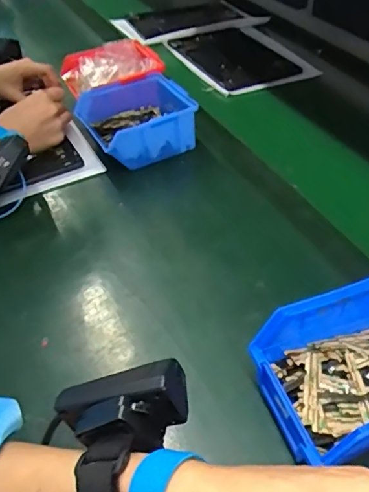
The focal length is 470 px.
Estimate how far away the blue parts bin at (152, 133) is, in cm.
63.1
